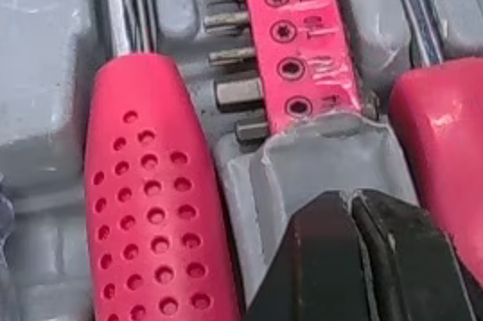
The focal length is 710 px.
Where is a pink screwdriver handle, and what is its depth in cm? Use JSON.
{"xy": [157, 239], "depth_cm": 10.7}
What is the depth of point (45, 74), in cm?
12.1
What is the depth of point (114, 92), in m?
0.118
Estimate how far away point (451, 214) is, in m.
0.112
